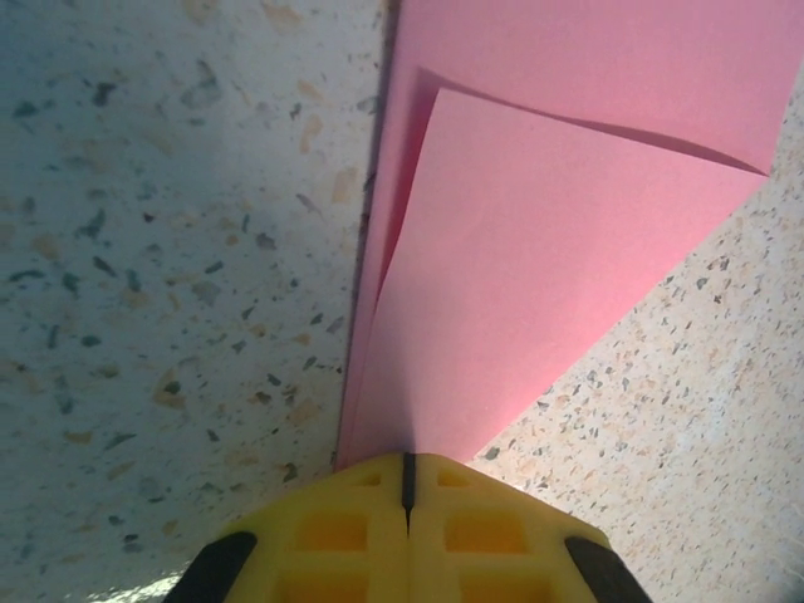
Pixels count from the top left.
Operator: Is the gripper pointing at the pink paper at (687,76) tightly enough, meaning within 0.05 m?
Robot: No
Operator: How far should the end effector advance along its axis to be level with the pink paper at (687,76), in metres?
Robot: Roughly 0.037 m
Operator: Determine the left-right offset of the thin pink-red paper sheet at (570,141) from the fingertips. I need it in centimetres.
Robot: 2.8 cm right
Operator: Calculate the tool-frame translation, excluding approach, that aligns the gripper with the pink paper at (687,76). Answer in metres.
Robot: 0.053 m right / 0.069 m up
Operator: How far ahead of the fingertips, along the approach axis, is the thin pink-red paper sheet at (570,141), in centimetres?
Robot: Roughly 2.1 cm
